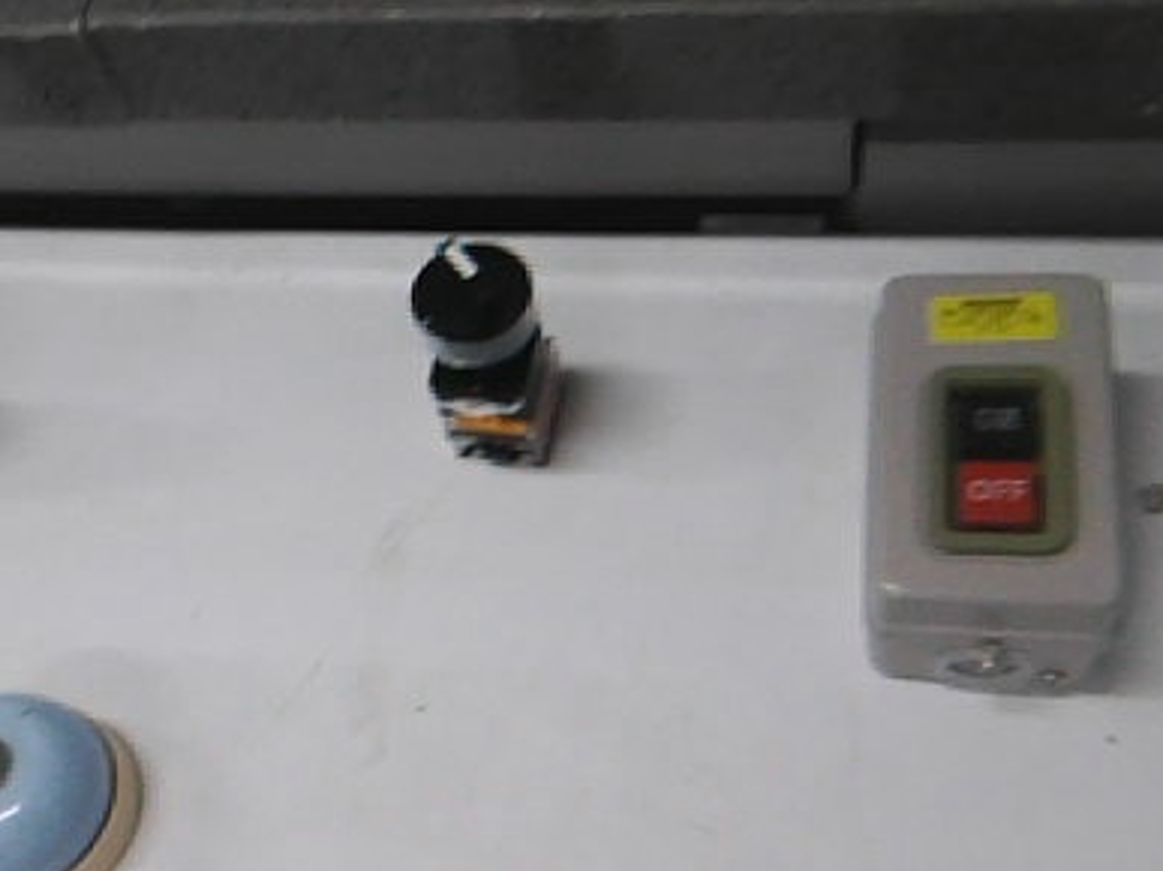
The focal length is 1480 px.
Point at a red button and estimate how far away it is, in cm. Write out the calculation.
Pixel: (996, 494)
Edge pixels: (957, 495), (1038, 495)
Apparent size = 1038 − 957 = 81 px
Physical size ≈ 1.8 cm
Depth = focal length × physical size / apparent size = 1480 × 1.8 / 81 = 32.9 cm
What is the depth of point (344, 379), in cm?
47.6
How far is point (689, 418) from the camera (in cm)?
44.6
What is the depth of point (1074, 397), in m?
0.366
